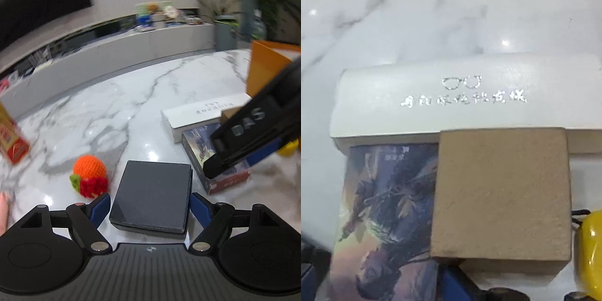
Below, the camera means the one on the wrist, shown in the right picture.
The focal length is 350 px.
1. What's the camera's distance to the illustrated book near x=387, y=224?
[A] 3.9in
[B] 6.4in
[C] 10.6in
B
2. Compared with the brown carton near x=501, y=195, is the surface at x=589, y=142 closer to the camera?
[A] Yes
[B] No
B
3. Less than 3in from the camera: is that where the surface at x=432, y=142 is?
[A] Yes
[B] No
B
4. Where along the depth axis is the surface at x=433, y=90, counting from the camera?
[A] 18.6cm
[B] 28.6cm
A
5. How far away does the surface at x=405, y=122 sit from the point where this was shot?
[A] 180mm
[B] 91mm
A
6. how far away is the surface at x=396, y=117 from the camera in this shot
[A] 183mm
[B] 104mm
A
